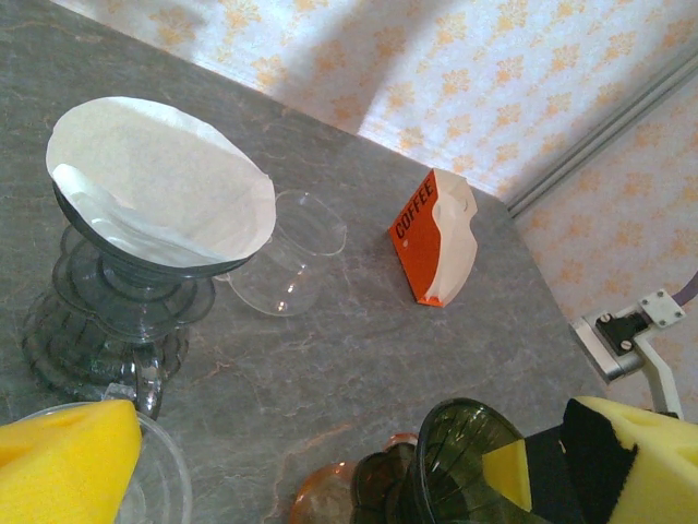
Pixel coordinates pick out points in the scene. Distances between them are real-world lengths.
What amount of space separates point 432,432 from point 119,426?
200mm

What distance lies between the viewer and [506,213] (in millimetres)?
952

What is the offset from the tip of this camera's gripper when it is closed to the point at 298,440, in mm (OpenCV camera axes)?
(-40, 118, 275)

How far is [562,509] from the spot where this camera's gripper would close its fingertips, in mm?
179

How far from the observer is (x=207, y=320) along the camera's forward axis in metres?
0.389

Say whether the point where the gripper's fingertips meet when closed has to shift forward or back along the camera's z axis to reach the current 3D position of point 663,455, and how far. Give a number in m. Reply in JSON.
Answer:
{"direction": "back", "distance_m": 0.028}

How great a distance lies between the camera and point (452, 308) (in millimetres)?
612

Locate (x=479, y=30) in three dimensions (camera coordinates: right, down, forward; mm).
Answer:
(210, -361, 660)

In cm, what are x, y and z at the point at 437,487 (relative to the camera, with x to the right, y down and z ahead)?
(6.2, 14.6, 27.8)

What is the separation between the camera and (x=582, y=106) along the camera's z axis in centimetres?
81.2

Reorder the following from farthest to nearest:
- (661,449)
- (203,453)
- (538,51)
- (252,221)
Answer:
(538,51) > (203,453) > (252,221) > (661,449)

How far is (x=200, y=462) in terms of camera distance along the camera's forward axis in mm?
316

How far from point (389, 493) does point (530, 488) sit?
0.082m

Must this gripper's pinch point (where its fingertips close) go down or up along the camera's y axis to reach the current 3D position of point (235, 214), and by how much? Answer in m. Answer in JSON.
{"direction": "up", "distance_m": 0.063}

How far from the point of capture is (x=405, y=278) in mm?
593

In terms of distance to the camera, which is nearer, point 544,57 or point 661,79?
point 544,57

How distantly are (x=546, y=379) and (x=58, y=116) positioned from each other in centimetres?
71.0

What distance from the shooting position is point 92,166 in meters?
0.206

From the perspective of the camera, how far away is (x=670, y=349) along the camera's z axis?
2.293ft

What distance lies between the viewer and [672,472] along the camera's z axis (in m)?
0.063

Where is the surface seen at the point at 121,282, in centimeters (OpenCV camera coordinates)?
(-13.2, 1.1, 25.4)

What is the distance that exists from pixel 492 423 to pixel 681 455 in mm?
222

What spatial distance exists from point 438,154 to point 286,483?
0.680m

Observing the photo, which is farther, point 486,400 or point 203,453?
point 486,400

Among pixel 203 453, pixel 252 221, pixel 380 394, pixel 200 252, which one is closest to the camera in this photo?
pixel 200 252

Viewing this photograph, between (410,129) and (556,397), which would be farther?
(410,129)

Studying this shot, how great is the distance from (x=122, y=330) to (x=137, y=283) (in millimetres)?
28
